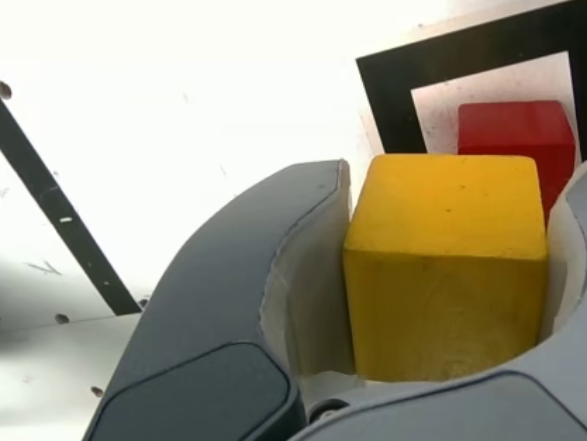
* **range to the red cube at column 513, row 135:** 18.7 centimetres
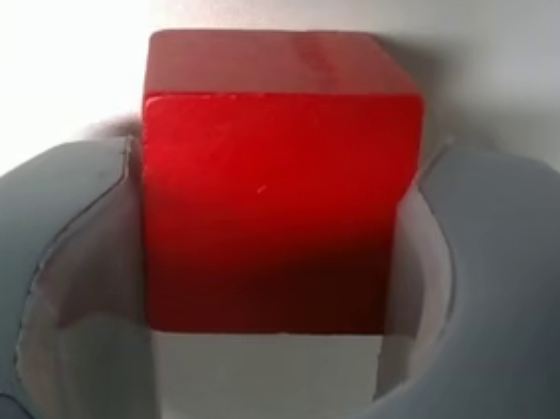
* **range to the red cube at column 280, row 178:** 11.1 centimetres
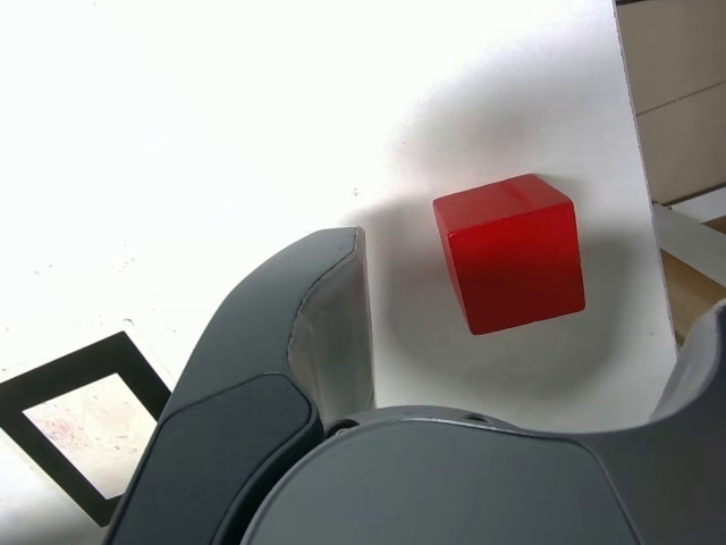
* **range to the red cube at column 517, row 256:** 14.1 centimetres
